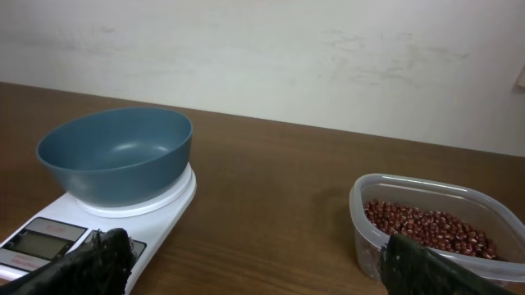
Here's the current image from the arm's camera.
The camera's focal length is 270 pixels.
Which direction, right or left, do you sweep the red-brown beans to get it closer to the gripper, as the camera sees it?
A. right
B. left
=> B
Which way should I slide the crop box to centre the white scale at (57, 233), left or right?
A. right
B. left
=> B
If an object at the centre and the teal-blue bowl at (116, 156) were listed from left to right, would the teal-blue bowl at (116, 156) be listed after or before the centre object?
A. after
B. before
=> B
